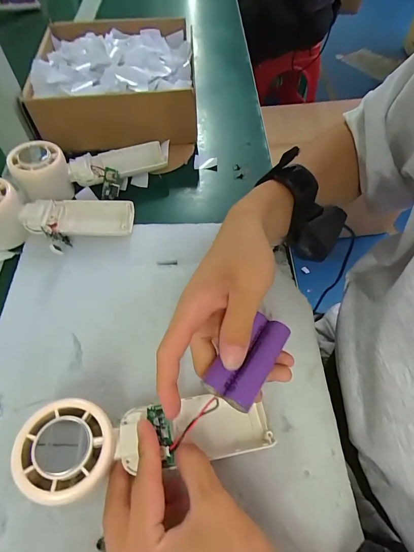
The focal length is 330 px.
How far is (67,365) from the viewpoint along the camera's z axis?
0.892 ft

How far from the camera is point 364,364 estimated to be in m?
0.287

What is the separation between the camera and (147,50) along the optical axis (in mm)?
429

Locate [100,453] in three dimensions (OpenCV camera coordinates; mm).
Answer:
(-64, 107, 196)

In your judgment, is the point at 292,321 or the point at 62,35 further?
the point at 62,35

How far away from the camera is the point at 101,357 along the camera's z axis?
277 mm

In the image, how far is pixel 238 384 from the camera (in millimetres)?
213

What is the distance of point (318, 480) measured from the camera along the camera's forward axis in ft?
0.748

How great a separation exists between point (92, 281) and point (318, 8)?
1304 millimetres

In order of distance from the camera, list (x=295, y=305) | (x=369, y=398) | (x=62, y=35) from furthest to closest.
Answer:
(x=62, y=35), (x=295, y=305), (x=369, y=398)

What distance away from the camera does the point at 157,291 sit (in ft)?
1.014

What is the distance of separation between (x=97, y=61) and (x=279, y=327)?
15.49 inches

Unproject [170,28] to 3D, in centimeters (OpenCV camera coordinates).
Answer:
(-5.4, -36.7, 48.4)

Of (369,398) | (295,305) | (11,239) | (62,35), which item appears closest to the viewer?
(369,398)

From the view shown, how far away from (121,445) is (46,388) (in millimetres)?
89

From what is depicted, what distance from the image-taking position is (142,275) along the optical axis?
1.044 ft

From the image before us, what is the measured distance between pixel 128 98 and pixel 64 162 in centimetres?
10.4

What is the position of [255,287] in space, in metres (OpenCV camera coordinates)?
(0.033, 0.008, 0.222)

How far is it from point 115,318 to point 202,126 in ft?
1.017

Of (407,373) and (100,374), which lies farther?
(100,374)

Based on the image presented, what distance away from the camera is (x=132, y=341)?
0.282m

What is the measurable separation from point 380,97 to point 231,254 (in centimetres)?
20.7

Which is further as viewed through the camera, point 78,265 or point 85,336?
point 78,265
